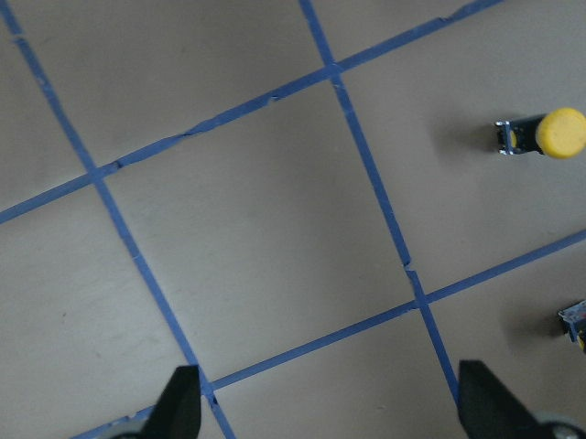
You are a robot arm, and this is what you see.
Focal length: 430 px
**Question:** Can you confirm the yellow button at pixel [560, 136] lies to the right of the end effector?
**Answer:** yes

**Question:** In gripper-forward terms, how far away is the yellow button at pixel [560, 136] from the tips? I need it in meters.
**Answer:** Roughly 0.199 meters ahead of the tips.

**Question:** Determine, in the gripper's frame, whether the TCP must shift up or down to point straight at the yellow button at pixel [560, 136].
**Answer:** You'd move up.

